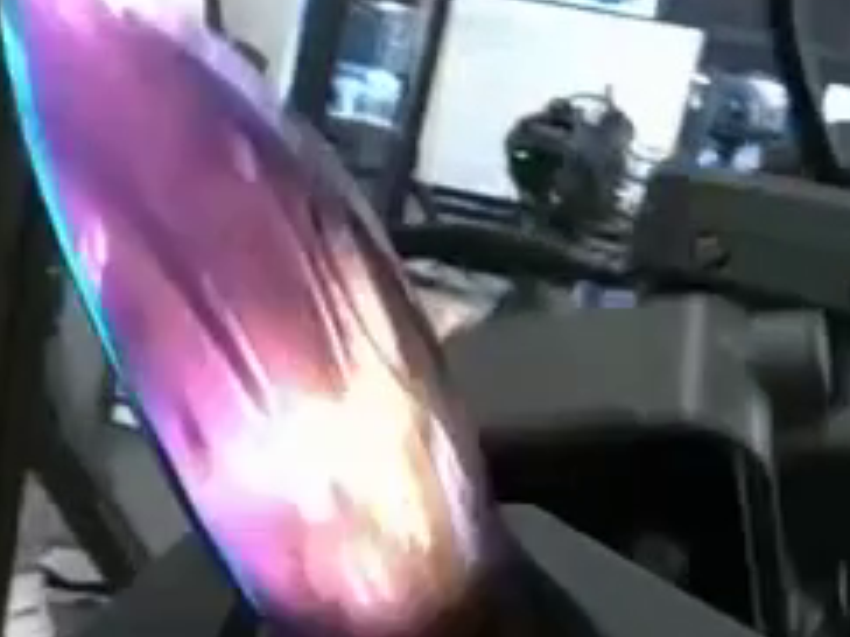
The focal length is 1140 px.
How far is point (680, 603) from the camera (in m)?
0.082
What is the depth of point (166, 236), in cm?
8.3
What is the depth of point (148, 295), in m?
0.083
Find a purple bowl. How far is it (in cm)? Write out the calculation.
Position in the image: (229, 344)
Edges: (103, 345), (372, 210)
Apparent size = sqrt((372 - 103)^2 + (345 - 210)^2) = 301 px
Physical size: about 2.4 cm
Distance = focal length * physical size / apparent size = 1140 * 2.4 / 301 = 9.1 cm
